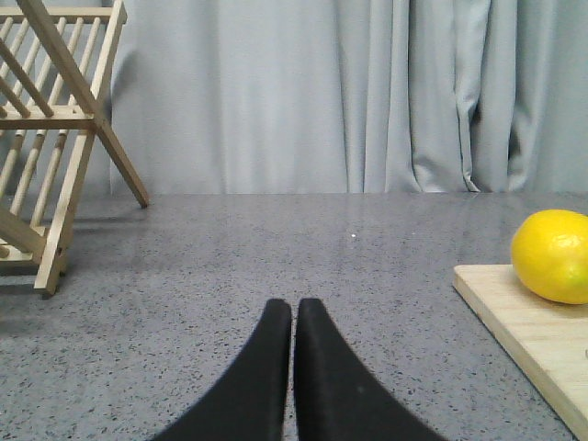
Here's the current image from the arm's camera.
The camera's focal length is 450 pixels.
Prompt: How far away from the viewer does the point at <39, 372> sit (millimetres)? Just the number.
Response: 289

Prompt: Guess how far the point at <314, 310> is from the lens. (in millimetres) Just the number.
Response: 105

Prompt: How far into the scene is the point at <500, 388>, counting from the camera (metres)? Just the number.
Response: 0.271

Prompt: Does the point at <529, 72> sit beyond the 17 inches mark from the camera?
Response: yes

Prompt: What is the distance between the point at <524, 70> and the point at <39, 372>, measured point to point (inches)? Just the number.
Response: 27.6

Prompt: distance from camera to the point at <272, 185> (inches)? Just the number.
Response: 28.5

